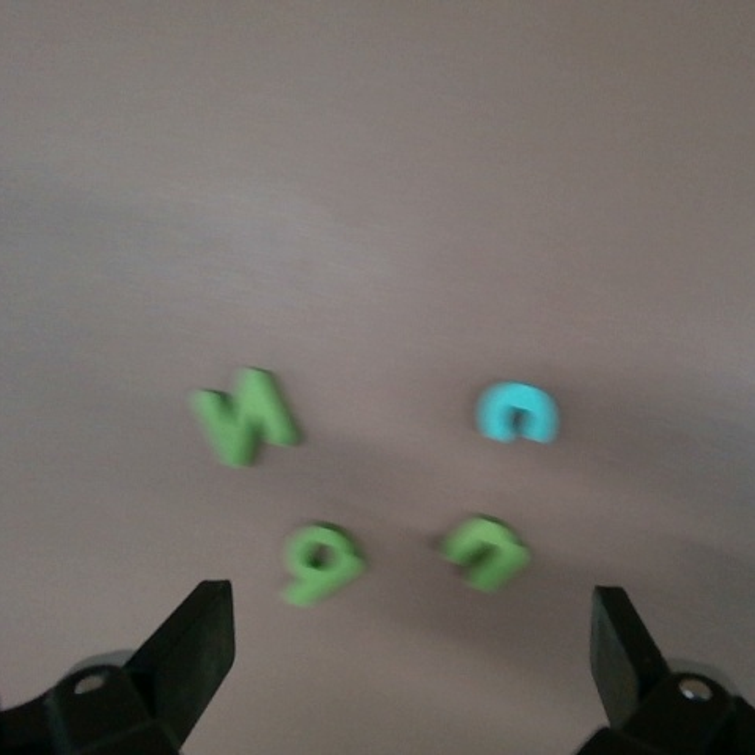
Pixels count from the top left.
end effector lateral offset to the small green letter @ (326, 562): 4.0 cm to the left
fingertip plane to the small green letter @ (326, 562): 7.8 cm
